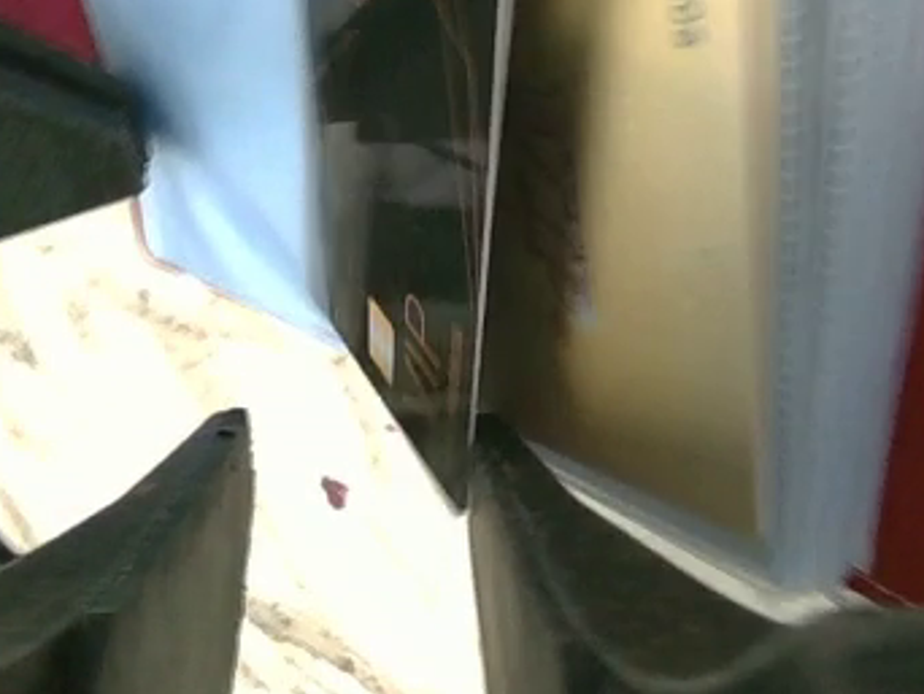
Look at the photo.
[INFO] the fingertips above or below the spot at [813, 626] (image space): above
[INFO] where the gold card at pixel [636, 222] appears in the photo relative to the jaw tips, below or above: above
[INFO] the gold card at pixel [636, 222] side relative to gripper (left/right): right
